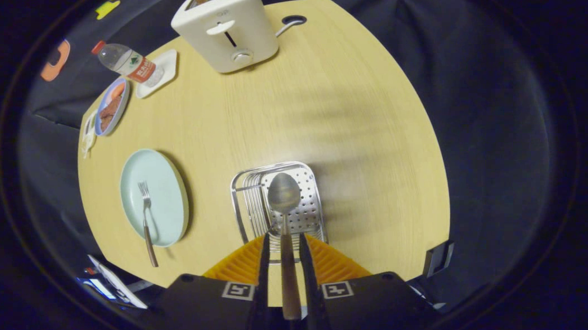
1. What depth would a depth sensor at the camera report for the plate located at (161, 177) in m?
0.259 m
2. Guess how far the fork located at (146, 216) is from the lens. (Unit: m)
0.256 m
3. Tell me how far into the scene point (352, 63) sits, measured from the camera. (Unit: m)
0.261 m
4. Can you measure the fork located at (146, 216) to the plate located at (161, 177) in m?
0.112 m
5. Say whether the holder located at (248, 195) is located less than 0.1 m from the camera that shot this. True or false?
false
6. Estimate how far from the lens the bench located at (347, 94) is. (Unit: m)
0.258 m
